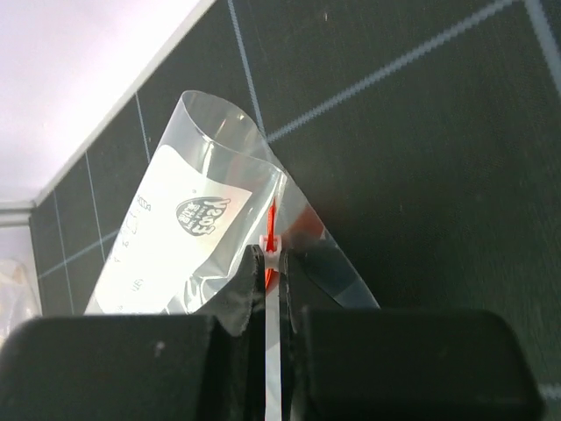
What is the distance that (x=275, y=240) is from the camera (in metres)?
0.141

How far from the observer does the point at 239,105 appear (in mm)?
167

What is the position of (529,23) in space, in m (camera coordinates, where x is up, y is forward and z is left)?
(0.051, 0.091, -0.067)

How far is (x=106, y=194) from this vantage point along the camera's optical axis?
279mm

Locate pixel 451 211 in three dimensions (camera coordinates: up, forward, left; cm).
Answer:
(0.0, 10.8, -5.4)

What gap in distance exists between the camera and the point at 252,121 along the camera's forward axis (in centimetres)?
16.3

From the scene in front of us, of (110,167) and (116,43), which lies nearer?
(116,43)

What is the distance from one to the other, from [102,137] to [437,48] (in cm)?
25.8

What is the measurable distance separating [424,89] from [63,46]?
21.2cm

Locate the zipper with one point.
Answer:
(273, 217)

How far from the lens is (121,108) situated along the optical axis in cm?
25.0

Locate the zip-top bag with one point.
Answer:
[188,232]

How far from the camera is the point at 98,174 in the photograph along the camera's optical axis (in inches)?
11.31

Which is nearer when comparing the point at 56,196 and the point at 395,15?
the point at 395,15

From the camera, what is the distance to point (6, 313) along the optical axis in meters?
0.389

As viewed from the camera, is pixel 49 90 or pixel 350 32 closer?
pixel 350 32

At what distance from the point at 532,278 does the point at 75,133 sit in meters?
0.331

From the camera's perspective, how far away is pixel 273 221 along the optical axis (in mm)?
145

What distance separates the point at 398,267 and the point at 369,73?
0.229 feet
